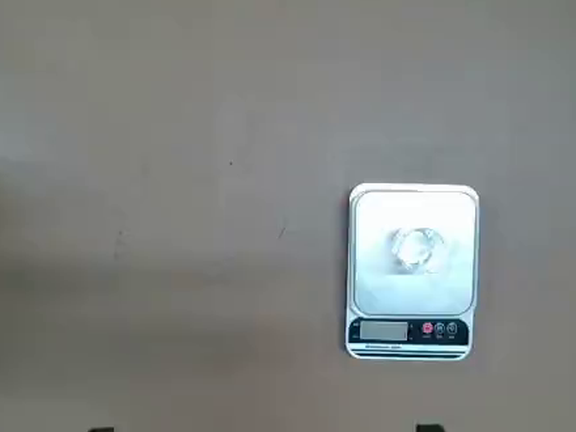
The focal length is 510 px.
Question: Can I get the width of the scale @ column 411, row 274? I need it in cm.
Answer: Somewhere near 14 centimetres.

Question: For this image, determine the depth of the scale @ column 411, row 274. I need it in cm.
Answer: The camera is 57 centimetres from the scale @ column 411, row 274.

